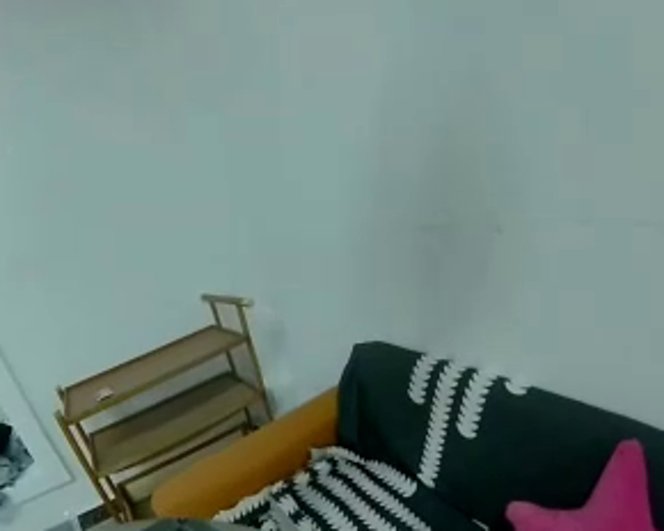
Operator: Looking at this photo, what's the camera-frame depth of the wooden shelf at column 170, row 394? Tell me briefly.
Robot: It's roughly 121.3 centimetres from the lens.
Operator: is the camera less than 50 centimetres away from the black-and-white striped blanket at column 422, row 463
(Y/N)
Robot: N
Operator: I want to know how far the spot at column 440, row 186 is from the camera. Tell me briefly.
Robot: It's roughly 71.9 centimetres from the lens.
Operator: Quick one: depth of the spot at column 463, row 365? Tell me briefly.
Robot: 76.5 centimetres from the camera.
